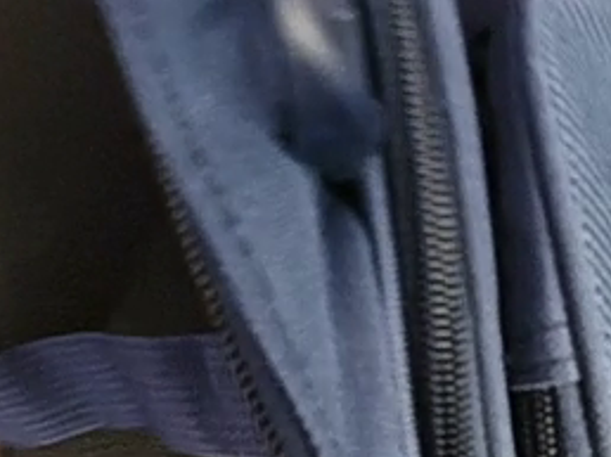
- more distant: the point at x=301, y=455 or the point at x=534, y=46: The point at x=534, y=46
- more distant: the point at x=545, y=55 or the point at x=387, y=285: The point at x=545, y=55
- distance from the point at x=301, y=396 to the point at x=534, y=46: 0.066m
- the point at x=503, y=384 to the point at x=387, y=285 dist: 0.021m
